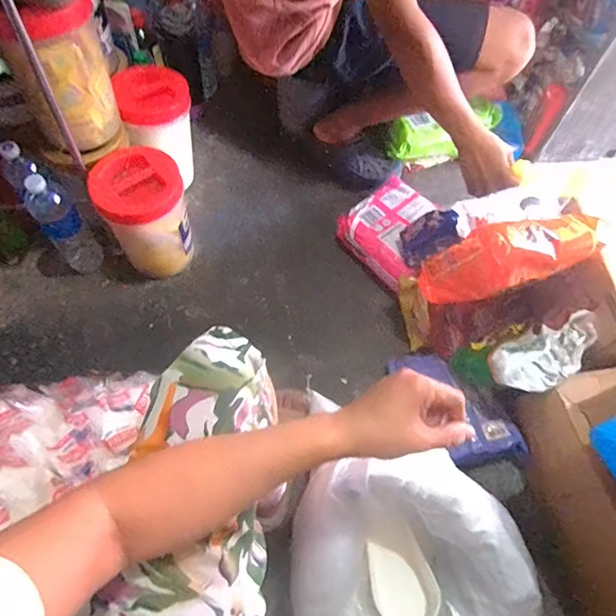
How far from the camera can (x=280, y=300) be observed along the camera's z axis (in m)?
0.978

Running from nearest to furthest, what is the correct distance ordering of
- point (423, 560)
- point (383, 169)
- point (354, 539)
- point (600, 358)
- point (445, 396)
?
point (445, 396) < point (354, 539) < point (423, 560) < point (600, 358) < point (383, 169)

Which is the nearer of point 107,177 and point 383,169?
point 107,177

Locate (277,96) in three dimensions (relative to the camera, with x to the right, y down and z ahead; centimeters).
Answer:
(-8.3, -54.4, 114.8)

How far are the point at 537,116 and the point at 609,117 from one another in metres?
0.159

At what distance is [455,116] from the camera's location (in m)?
0.804

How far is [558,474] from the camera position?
2.477ft

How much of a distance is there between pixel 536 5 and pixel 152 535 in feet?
4.325

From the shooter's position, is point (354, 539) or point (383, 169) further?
point (383, 169)

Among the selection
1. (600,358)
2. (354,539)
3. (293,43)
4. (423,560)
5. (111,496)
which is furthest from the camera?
(293,43)

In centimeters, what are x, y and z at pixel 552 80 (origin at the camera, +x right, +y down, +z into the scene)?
(56.0, -52.7, 107.4)

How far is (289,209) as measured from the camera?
1.110m

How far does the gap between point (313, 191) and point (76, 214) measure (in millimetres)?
557

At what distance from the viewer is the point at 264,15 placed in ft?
2.675

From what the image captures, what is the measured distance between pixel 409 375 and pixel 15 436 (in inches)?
22.56

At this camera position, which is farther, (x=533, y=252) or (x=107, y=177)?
(x=107, y=177)

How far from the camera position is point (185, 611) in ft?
1.197

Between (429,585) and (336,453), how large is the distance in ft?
1.345

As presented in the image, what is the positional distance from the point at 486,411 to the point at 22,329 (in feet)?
3.024

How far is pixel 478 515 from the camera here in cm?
56.3

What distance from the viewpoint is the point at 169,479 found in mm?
328

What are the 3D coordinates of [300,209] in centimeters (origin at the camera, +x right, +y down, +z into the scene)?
(-2.2, -24.7, 111.3)

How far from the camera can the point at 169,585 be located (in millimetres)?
365
